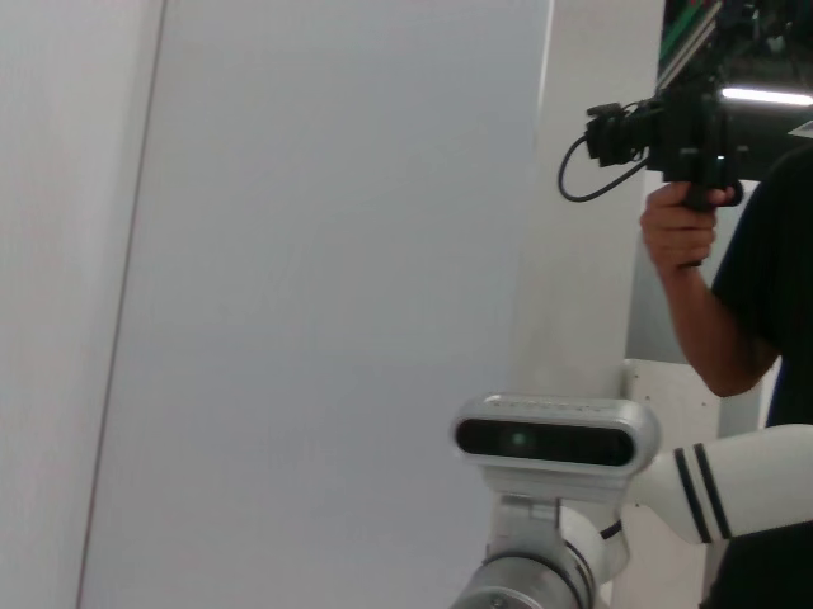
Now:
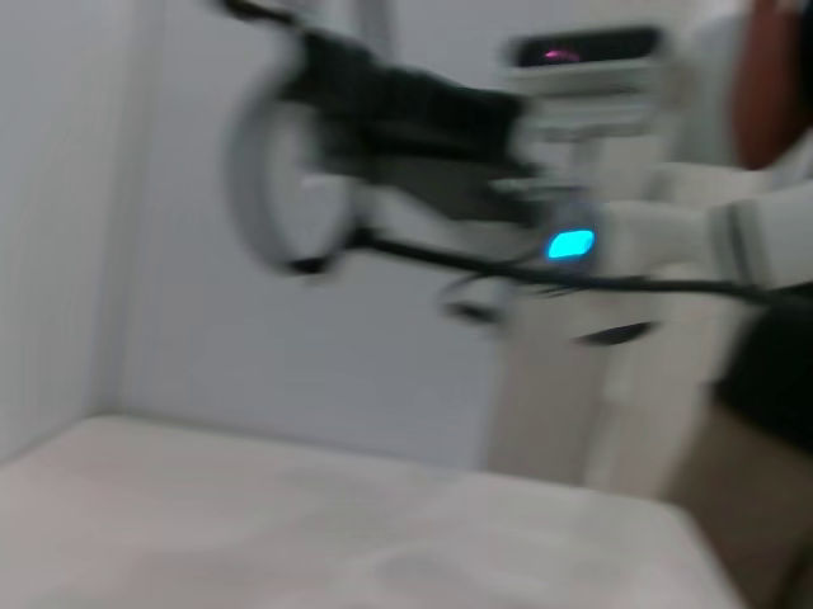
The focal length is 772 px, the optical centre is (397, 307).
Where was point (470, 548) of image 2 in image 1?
out of view
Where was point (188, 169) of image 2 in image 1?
[189, 396]
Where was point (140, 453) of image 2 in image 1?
out of view
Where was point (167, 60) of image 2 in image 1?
[175, 295]
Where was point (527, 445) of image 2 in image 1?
out of view
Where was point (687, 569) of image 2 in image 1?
out of view
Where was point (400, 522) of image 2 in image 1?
out of view
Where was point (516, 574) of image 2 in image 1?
out of view
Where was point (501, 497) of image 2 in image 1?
out of view
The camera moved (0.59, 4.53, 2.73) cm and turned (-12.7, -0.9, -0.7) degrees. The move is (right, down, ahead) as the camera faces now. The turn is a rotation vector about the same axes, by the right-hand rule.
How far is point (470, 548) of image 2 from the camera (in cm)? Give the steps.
Same point in image 1: out of view, so can't triangulate
Depth by eye ~ 60.6 cm
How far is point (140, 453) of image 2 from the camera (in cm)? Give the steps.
Same point in image 1: out of view, so can't triangulate
Depth by eye ~ 70.8 cm
